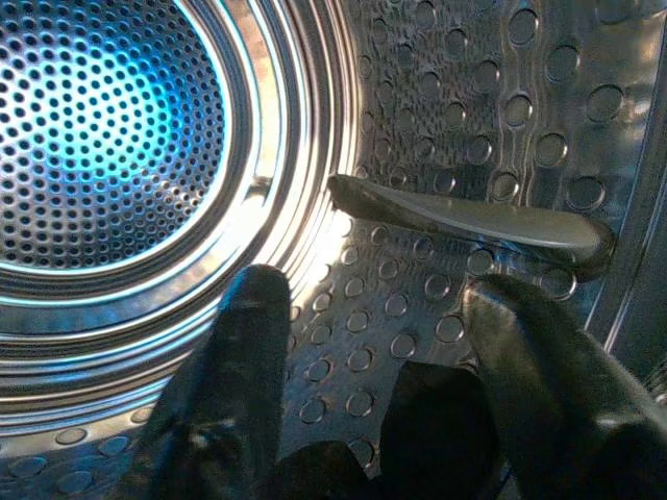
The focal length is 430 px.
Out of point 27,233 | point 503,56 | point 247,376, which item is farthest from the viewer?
point 27,233

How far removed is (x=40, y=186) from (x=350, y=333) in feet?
1.081

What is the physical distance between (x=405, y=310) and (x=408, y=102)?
0.205 meters

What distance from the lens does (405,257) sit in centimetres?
39.3

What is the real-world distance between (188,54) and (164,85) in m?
0.042

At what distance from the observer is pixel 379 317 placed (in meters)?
0.399

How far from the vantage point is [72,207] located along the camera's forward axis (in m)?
0.424

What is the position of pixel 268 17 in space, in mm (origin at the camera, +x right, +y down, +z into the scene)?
(-73, -245, 446)

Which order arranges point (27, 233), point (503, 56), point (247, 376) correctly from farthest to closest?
point (27, 233), point (503, 56), point (247, 376)

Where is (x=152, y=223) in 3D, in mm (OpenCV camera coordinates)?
(-205, -29, 471)

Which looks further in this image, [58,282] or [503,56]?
[58,282]

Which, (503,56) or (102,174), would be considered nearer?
(503,56)

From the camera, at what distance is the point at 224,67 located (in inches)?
18.41

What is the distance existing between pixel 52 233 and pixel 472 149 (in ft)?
1.330

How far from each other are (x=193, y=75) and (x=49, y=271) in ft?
0.824

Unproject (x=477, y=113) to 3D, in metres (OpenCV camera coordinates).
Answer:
(0.114, -0.111, 0.346)

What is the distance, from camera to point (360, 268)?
44.4cm

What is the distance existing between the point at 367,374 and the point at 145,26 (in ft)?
1.301

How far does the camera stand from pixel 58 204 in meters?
0.417

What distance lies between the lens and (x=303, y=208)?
49.6 cm

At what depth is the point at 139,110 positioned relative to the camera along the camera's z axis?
0.440m

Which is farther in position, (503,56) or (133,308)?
(133,308)

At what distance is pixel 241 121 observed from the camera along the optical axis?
490 millimetres
